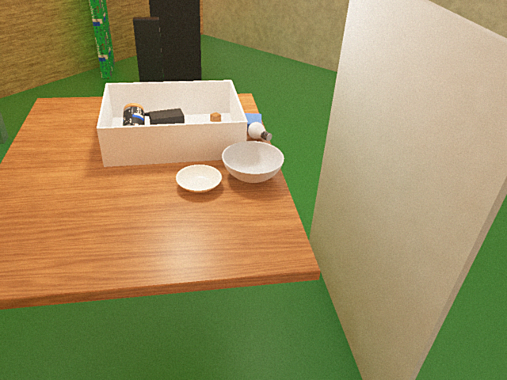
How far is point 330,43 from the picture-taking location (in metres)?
4.065

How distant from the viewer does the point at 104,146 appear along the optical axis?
115.5 cm

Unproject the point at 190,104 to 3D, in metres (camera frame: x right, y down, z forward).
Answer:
(-0.212, -0.290, 1.446)

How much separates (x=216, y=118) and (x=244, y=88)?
2403mm

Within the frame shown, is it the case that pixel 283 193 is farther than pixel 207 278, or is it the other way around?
pixel 283 193

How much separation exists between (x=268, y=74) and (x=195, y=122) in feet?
9.004

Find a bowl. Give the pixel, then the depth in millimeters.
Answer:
(198, 178), 1161 millimeters

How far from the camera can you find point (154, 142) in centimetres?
117.6

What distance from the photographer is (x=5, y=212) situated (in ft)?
3.331

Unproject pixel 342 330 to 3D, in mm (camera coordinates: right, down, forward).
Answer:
(365, 576, 1758)

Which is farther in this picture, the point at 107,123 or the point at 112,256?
the point at 107,123

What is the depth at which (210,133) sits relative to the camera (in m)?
1.192

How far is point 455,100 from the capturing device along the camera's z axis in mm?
962

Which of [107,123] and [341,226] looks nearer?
[107,123]

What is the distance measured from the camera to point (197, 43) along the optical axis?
11.741 ft

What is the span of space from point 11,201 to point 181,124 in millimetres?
461

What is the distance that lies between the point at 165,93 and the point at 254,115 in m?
0.300

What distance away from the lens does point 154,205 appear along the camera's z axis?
3.492 ft
